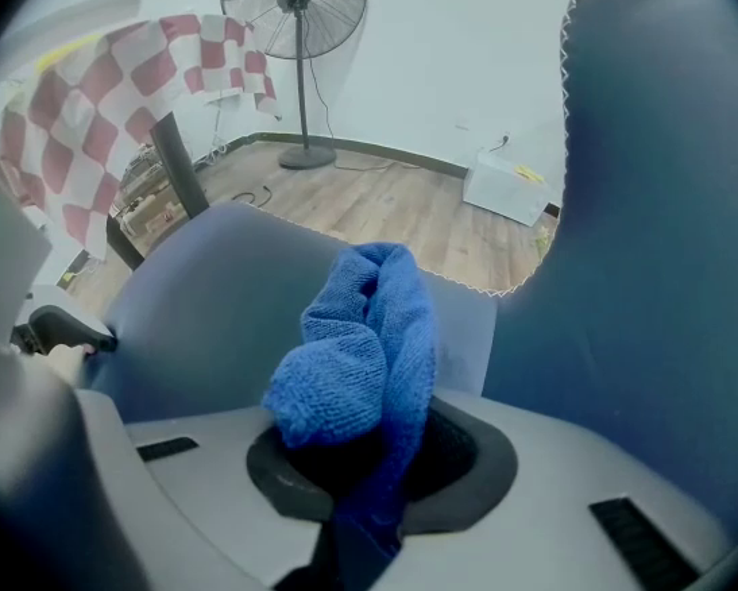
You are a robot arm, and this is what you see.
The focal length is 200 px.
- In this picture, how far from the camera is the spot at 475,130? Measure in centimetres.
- ~92.9cm.
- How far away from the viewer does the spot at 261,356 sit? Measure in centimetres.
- ~14.4cm.
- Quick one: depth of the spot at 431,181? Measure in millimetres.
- ~1143mm.
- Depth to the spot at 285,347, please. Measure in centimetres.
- ~14.9cm.
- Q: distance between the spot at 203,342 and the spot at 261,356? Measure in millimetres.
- ~58mm.
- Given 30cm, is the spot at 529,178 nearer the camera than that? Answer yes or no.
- No.
